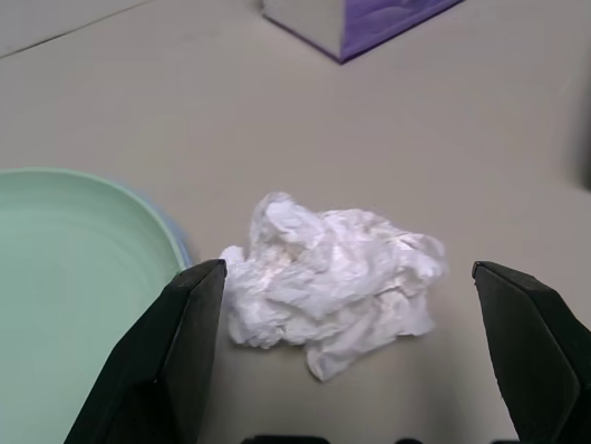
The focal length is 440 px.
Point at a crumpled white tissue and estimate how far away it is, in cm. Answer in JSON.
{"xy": [330, 282], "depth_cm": 14.8}
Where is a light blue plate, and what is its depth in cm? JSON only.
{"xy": [178, 249], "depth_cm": 16.8}
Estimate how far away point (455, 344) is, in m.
0.16
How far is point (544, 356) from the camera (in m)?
0.08
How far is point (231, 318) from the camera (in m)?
0.16
